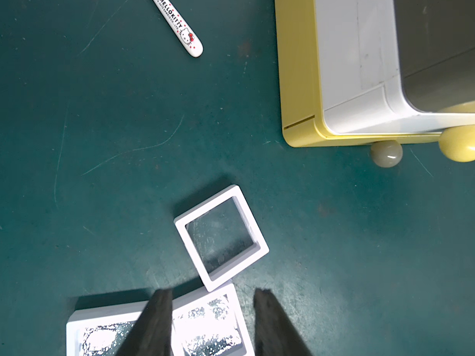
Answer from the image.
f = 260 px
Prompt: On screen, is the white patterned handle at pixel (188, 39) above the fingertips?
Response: Yes.

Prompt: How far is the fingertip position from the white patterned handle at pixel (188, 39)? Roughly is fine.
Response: 23cm, roughly.

